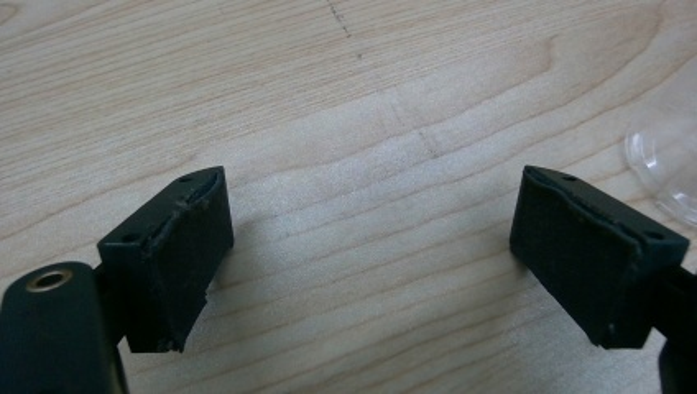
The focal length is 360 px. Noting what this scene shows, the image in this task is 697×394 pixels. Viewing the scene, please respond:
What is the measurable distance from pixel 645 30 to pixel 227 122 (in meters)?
0.161

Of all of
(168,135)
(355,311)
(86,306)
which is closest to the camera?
(86,306)

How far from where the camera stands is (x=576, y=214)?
0.230ft

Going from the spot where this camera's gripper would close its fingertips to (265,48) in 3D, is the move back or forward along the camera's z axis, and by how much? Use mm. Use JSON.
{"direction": "forward", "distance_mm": 19}

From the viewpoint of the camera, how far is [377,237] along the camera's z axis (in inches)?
4.02

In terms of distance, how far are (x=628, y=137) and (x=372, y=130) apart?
8.5 cm

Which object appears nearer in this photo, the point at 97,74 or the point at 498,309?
the point at 498,309

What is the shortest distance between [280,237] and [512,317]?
0.217 ft

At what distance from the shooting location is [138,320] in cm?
6.3

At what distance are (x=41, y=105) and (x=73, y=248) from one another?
56 mm

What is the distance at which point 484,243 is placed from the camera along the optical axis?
101 millimetres

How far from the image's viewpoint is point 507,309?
94mm

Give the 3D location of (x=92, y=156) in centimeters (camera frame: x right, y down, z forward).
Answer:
(-8.1, -1.3, 11.2)

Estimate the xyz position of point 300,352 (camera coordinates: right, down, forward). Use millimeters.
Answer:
(-12, 39, 90)

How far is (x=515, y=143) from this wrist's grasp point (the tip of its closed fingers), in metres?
0.049

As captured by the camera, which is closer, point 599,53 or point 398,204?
point 398,204

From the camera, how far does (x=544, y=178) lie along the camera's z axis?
0.267 feet

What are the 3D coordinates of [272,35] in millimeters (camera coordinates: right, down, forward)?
(-29, -61, 134)

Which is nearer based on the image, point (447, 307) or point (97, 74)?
point (447, 307)

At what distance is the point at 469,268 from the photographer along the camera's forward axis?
3.88 inches

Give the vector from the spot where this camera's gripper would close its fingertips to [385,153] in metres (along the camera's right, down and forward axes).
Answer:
(0.002, -0.016, 0.002)

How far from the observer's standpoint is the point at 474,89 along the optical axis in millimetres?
124

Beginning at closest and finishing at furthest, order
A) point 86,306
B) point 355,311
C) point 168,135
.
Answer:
1. point 86,306
2. point 355,311
3. point 168,135

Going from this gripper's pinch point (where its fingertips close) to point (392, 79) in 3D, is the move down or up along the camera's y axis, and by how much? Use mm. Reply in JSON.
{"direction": "up", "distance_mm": 44}

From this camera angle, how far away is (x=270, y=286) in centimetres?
9.6

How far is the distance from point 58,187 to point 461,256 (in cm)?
12.1

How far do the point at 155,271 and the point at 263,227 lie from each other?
4.3cm
